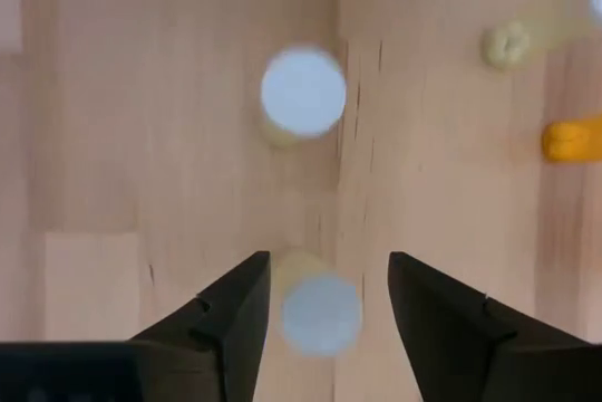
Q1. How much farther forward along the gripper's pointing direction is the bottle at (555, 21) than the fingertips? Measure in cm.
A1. 6.5 centimetres.

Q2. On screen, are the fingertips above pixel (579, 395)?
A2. Yes.

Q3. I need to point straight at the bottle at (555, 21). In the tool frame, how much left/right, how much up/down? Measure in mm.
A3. 93 millimetres right, 74 millimetres up.

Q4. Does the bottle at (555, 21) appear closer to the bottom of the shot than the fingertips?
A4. No.

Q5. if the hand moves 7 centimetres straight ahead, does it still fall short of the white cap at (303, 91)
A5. No.

